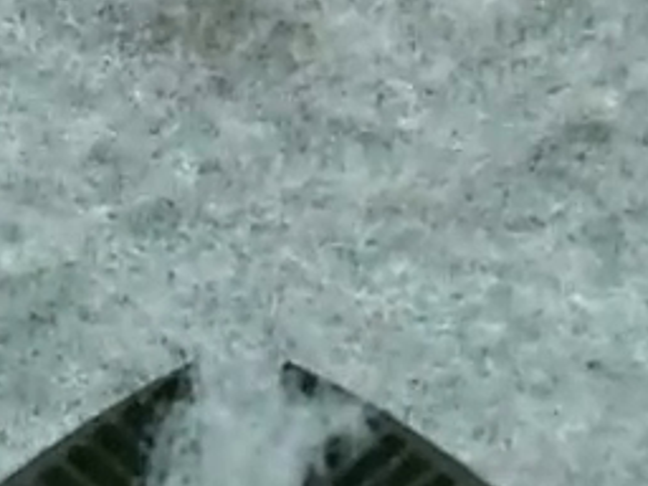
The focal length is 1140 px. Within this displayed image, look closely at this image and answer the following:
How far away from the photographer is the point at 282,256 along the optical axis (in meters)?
0.138

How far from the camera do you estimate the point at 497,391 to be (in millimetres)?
136

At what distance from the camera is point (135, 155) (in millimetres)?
140

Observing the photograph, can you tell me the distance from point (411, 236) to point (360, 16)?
28mm

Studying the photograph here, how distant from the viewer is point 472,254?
0.138 m

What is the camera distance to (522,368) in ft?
0.447

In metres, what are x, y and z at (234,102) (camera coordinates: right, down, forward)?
(-0.011, -0.017, 0.140)

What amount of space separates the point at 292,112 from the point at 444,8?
0.022 metres

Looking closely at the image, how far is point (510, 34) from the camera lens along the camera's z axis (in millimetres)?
140

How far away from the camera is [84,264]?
0.455ft

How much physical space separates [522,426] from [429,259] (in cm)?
2.2

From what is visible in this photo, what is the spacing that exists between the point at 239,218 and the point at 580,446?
48 millimetres

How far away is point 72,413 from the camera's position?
13.7cm

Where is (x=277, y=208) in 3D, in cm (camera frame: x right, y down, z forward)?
(-0.6, -0.4, 13.9)

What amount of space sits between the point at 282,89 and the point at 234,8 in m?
0.012

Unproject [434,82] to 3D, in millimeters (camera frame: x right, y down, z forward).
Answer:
(13, -20, 140)

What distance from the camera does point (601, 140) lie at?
5.46 inches

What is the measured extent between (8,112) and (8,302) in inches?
0.94
